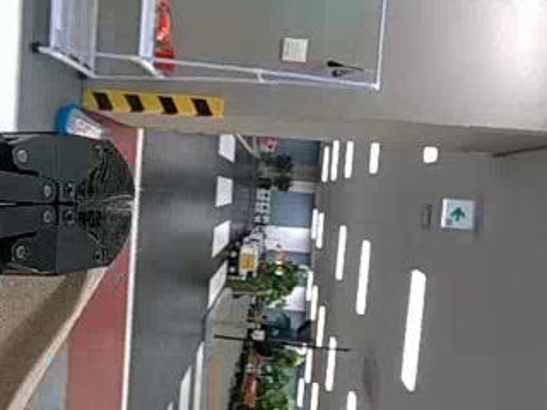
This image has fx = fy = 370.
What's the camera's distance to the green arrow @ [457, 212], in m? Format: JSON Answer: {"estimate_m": 2.89}
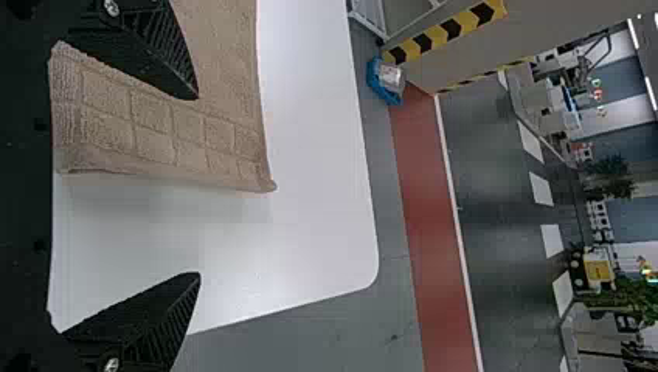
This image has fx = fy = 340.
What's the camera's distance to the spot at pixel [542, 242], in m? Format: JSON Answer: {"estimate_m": 5.47}
